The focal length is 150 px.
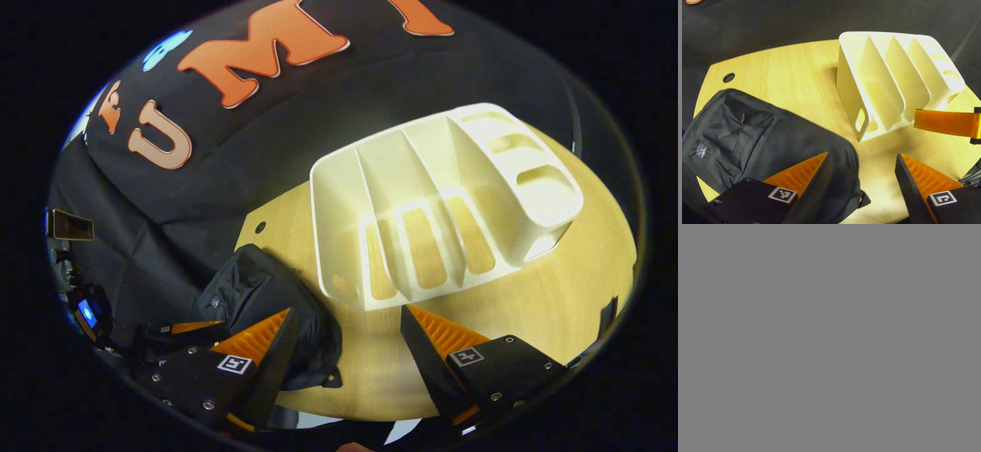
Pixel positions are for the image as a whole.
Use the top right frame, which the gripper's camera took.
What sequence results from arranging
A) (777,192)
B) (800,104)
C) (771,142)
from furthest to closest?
(800,104)
(771,142)
(777,192)

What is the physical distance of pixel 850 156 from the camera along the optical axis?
0.351m

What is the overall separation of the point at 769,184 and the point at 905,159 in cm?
12.2

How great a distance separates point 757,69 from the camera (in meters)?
0.512

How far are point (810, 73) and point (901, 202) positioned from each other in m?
0.528

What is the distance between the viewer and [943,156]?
13.90 inches

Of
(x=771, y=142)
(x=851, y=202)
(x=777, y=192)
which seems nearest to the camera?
(x=777, y=192)

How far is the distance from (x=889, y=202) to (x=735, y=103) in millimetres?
487

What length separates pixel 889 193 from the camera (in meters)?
0.304

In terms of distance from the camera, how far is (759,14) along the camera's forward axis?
39.4 cm

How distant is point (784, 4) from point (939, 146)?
76.5cm

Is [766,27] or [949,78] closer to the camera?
[949,78]

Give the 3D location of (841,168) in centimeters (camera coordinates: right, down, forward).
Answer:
(1.8, 14.7, 32.2)

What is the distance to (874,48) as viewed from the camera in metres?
0.344

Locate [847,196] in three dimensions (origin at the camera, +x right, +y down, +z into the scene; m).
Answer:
(0.023, 0.205, 0.275)

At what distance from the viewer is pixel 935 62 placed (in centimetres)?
33.6

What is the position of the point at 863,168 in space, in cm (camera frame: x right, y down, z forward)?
(7.3, 16.2, 34.3)

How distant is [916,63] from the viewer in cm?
39.8

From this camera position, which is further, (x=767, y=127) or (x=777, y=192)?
(x=767, y=127)

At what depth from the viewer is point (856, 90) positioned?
0.295m

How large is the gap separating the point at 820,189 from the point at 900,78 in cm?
40.8

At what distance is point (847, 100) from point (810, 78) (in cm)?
18.1

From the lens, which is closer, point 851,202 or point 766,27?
point 851,202
